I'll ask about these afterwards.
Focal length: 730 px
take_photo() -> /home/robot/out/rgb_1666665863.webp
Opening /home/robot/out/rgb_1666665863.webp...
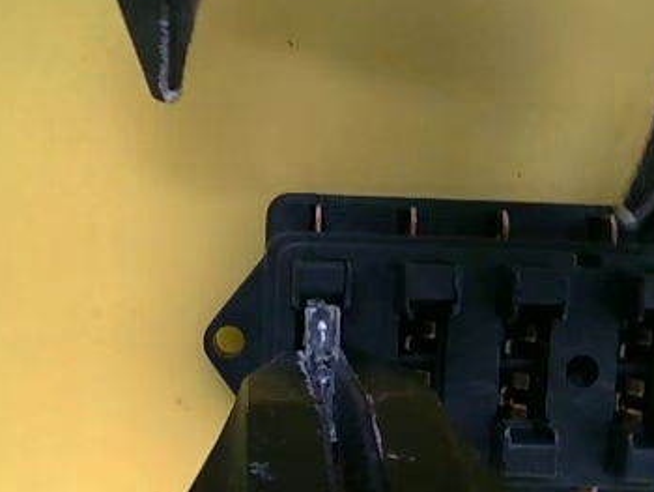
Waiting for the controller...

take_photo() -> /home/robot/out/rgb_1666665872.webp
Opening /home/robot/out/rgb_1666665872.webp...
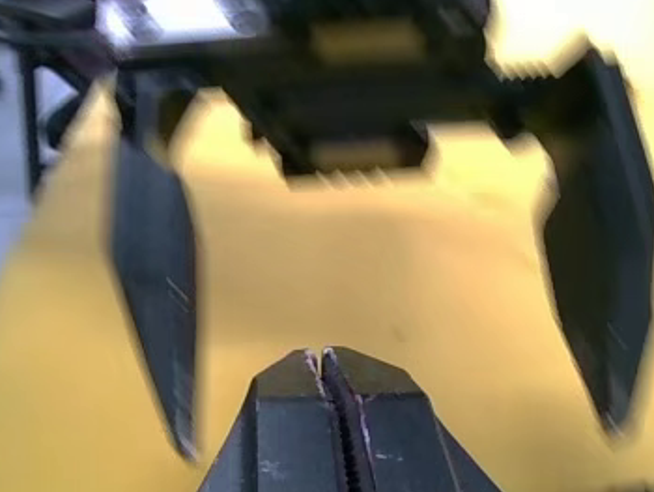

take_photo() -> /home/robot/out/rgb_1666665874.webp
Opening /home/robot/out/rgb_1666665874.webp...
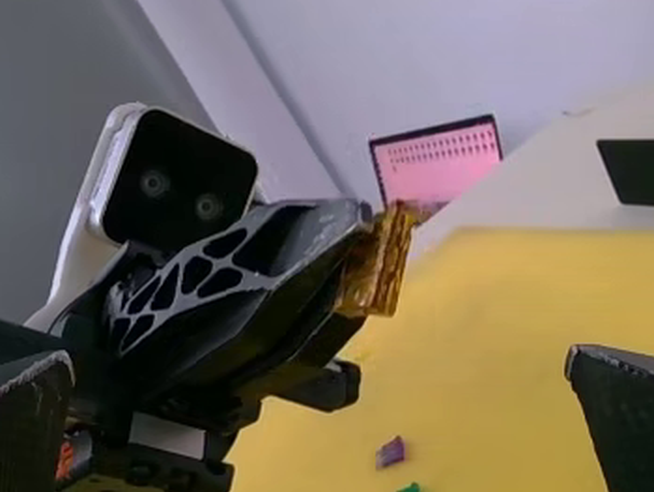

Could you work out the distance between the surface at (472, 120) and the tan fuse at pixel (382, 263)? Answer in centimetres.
103.4 cm

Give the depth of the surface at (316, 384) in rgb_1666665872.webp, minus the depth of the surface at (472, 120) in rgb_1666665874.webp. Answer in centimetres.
-103.5 cm

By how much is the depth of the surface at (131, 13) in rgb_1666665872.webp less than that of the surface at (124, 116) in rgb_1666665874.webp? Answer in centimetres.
6.5 cm

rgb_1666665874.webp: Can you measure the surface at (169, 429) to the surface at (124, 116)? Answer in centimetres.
9.5 cm

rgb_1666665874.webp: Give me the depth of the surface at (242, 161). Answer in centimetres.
21.6 cm

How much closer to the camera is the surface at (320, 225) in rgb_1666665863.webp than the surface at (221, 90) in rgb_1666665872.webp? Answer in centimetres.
2.8 cm

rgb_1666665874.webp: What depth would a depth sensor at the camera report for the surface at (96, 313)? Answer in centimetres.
17.4 cm

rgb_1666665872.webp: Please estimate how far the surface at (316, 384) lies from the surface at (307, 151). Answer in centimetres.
8.8 cm

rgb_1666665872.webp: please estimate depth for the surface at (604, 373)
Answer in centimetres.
13.0 cm

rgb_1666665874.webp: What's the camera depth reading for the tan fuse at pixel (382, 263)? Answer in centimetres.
11.8 cm

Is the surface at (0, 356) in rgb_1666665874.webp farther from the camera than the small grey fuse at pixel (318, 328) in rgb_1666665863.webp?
yep

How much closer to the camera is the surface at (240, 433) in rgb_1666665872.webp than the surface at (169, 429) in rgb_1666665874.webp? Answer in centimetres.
8.5 cm

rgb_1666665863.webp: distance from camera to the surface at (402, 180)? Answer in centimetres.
13.1 cm

